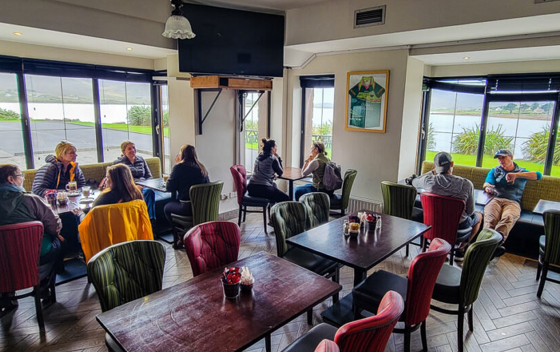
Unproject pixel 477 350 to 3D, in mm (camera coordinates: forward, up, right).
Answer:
(2578, -1366, 1553)

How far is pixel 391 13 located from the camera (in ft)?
12.1

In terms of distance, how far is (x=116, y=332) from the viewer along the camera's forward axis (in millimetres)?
1671

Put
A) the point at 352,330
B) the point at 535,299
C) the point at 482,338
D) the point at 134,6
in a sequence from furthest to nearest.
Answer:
the point at 134,6, the point at 535,299, the point at 482,338, the point at 352,330

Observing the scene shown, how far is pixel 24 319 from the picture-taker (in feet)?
10.00

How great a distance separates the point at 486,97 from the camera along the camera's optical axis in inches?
197

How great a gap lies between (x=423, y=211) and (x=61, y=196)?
391 centimetres

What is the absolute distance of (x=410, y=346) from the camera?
2653mm

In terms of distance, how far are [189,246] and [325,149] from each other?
128 inches

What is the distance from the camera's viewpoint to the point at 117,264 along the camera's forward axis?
7.10 ft

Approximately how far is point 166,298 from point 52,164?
3179 mm

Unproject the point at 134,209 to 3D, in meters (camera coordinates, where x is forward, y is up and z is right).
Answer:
(3.07, -0.29, -1.30)

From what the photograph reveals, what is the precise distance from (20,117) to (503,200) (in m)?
6.75

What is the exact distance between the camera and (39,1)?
3384mm

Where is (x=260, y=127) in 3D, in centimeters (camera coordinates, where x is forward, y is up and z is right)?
(611, 91, -35)

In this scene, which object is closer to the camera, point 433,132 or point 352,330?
point 352,330

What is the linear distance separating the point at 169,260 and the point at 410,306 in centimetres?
291

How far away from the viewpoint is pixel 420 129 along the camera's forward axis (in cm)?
553

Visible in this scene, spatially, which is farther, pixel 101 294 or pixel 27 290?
pixel 27 290

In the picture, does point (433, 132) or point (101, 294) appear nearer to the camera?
point (101, 294)

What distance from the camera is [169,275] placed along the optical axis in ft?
12.3

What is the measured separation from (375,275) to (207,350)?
5.37ft

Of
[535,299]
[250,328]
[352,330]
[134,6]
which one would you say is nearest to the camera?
[352,330]
